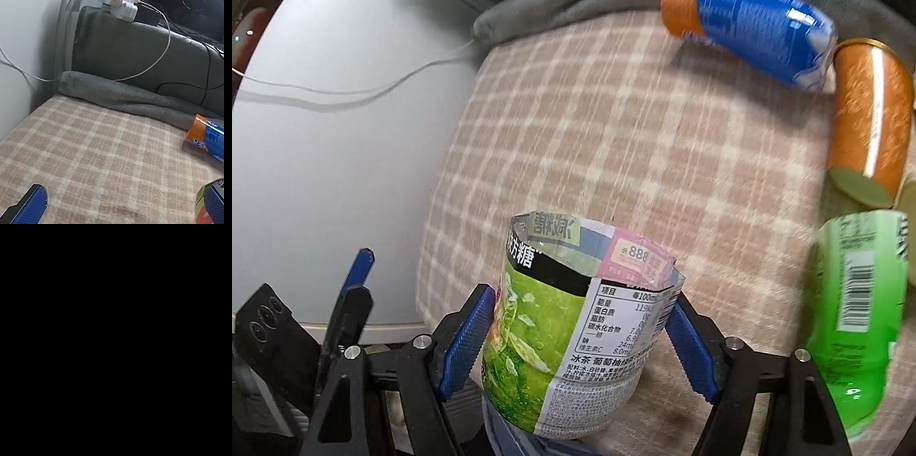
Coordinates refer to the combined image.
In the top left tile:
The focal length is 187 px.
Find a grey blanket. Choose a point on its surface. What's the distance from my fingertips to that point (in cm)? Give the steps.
Where the fingertips would meet: pixel (125, 180), depth ≈ 13.1 cm
Grey blanket: pixel (129, 99), depth ≈ 41.2 cm
Forward = object depth - fingertip depth = 41.2 - 13.1 = 28.1 cm
Right of the fingertips ≈ 0.8 cm
Down from the fingertips ≈ -10.5 cm
Total distance = √(forward² + right² + down²) = √(28.1² + 0.8² + (-10.5)²) = 30.0 cm
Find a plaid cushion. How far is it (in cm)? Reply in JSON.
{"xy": [99, 166], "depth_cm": 28.3}
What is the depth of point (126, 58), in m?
0.409
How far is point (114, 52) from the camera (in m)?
0.405
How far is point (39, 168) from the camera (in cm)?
24.8
